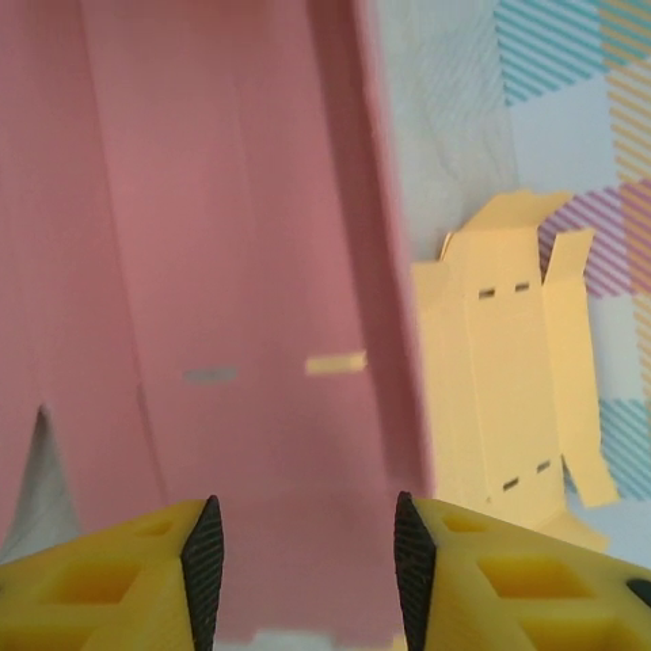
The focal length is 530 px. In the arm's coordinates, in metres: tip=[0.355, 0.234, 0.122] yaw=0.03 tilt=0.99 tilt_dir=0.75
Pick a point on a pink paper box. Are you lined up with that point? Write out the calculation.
Pink paper box: pixel (143, 244)
Where the gripper would land, going straight down: (43, 472)
Offset right in the image ~ 0.028 m
Offset up in the image ~ 0.077 m
Image right, in the arm's axes = (cos(yaw), sin(yaw)) = (cos(0.03), sin(0.03)) = (1.000, 0.030)
Image up, in the arm's axes = (-sin(yaw), cos(yaw)) = (-0.030, 1.000)
Move = offset right * image right + offset up * image up = 0.028 * (1.000, 0.030) + 0.077 * (-0.030, 1.000) = (0.026, 0.078) m
Target = tip + move = (0.355, 0.234) + (0.026, 0.078) = (0.381, 0.312) m
Distance to move = sqrt(0.026**2 + 0.078**2) = 0.082 m
Lined up (within 0.02 m)? 0.082 >= 0.02, so no
